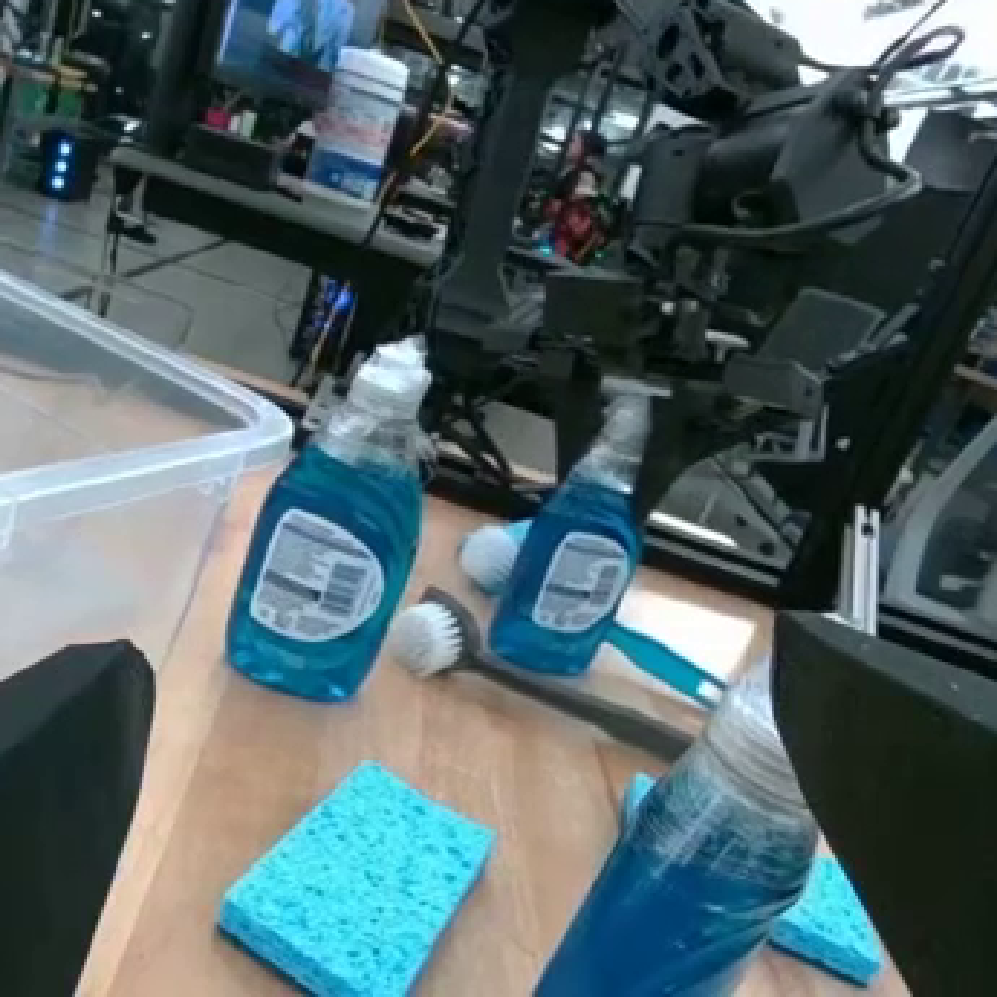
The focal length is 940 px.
In this picture, the blue bottle at (573, 567) is left of the gripper or right?
Confirmed: right.
Estimate how much forward motion is left before the fingertips draw level with the blue bottle at (573, 567).
36.0 centimeters from the fingertips.
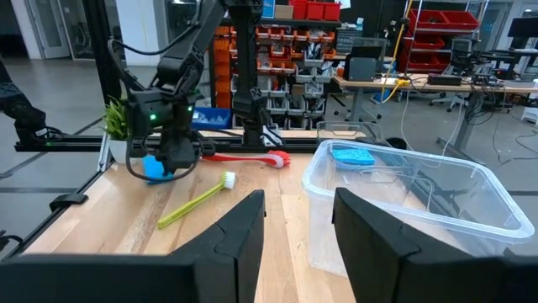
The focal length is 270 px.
In this picture, the blue sponge at (350, 156) is left of the gripper or right?
Confirmed: right.
Estimate how much forward motion is left before the fingertips draw level with the blue sponge at (350, 156).
35.9 centimeters from the fingertips.
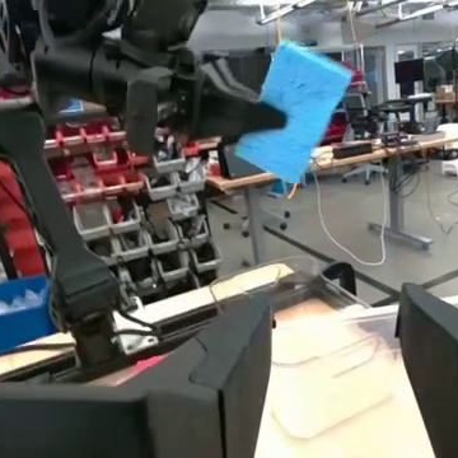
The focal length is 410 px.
Estimate how much forward motion is left before the fingertips draw level with the blue sponge at (305, 84).
25.5 centimeters from the fingertips.
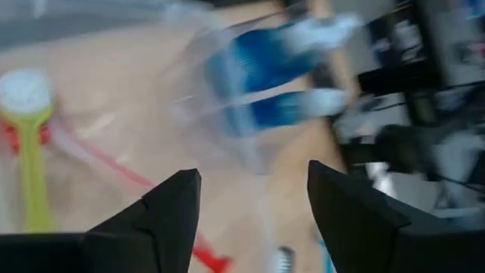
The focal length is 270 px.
Estimate how much forward motion is left before the fingertips draw level with the yellow brush at (23, 87).
15.3 centimeters from the fingertips.
